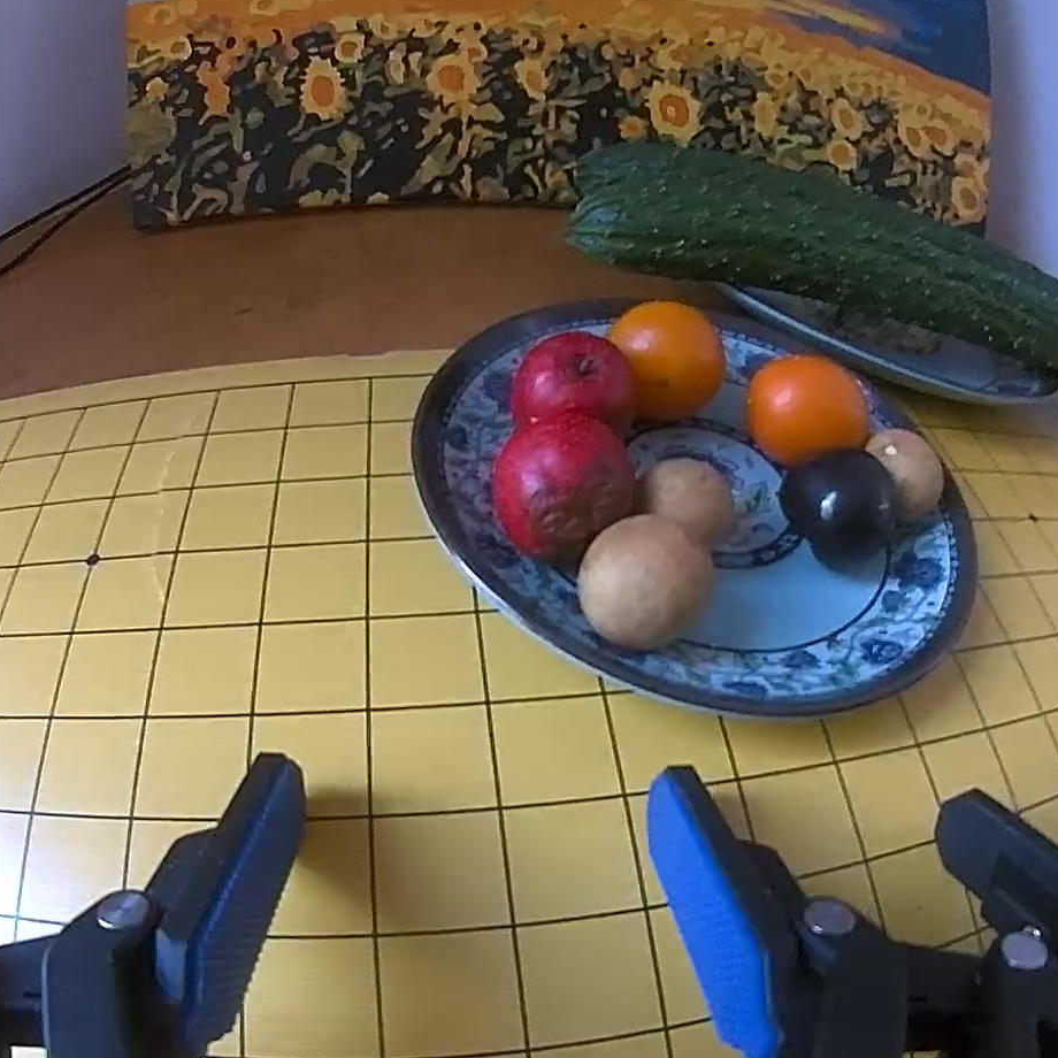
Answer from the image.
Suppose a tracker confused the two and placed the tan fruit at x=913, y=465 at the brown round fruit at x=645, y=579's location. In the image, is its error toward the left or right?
Left.
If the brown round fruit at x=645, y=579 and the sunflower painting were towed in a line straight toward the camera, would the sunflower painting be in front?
No.
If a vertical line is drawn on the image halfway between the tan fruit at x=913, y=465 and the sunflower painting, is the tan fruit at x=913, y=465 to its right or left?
Right.
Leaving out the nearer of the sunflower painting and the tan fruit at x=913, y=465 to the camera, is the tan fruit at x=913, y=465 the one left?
No.
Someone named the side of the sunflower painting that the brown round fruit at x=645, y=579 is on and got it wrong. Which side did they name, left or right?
Left.
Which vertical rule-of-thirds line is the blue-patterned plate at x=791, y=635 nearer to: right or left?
Right.
